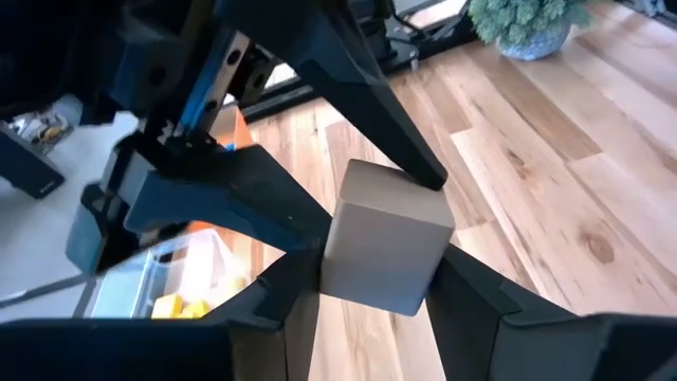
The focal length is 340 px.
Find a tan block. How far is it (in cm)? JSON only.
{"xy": [383, 238], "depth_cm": 8.9}
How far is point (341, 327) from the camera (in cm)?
33.1
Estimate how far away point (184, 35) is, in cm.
12.0
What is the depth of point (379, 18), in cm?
53.7
